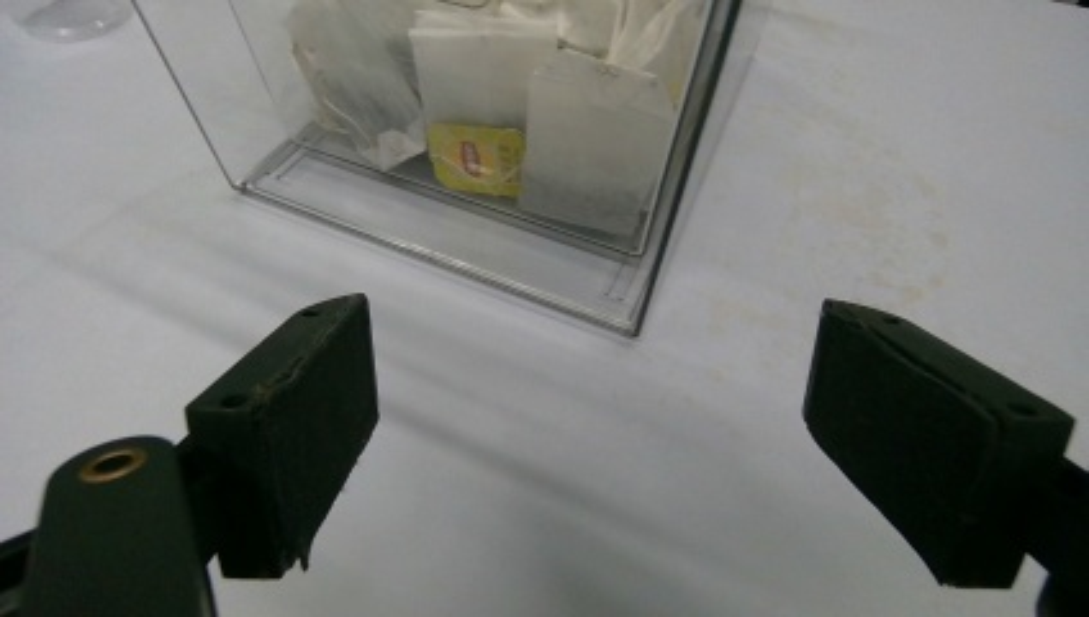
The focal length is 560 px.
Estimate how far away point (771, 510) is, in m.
0.142
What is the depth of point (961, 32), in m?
0.292
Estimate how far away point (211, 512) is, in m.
0.063
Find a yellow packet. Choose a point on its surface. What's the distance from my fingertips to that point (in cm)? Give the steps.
Where the fingertips would meet: at (587, 340), depth ≈ 11.2 cm
Yellow packet: at (479, 152), depth ≈ 17.6 cm
Ahead = object depth − fingertip depth = 17.6 − 11.2 = 6.4 cm
Right of the fingertips ≈ -2.9 cm
Down from the fingertips ≈ -5.5 cm
Distance = √(ahead² + right² + down²) = √(6.4² + (-2.9)² + (-5.5)²) = 8.9 cm
